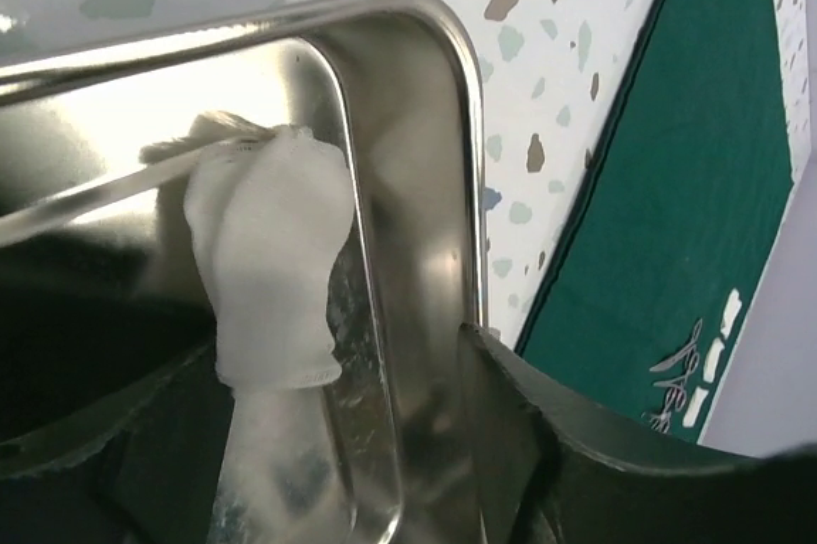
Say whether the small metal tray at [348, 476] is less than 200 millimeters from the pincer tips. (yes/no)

Yes.

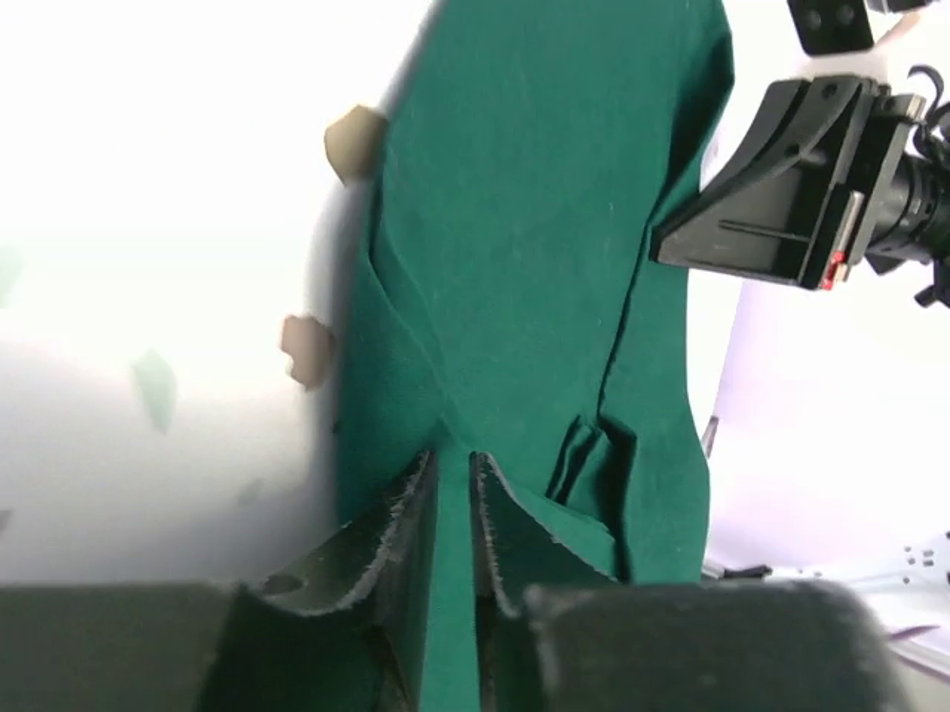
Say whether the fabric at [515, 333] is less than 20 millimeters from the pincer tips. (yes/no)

No.

